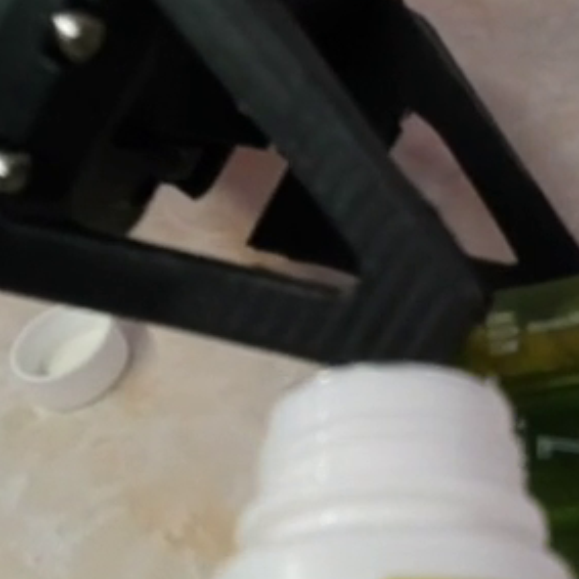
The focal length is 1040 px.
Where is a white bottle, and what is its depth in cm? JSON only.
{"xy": [393, 528], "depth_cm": 8.0}
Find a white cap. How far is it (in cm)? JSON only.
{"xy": [70, 354], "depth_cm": 27.4}
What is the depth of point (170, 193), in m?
0.325
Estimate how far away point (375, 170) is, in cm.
12.9
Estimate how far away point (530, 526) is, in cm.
8.7
